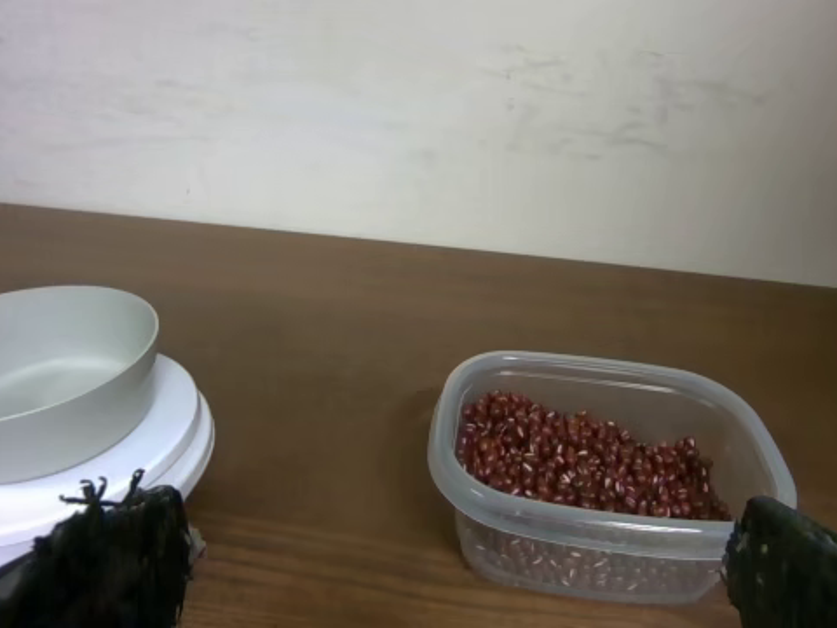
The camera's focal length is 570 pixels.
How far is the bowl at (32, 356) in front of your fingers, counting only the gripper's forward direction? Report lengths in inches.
The bowl at (32, 356) is 8.0 in ahead.

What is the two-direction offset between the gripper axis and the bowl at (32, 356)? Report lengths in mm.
The gripper should go 247 mm left and 82 mm down.

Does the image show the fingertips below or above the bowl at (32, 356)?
The fingertips appear below the bowl at (32, 356) in the image.

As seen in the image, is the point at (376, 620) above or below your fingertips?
In the image, the point at (376, 620) is below the fingertips.

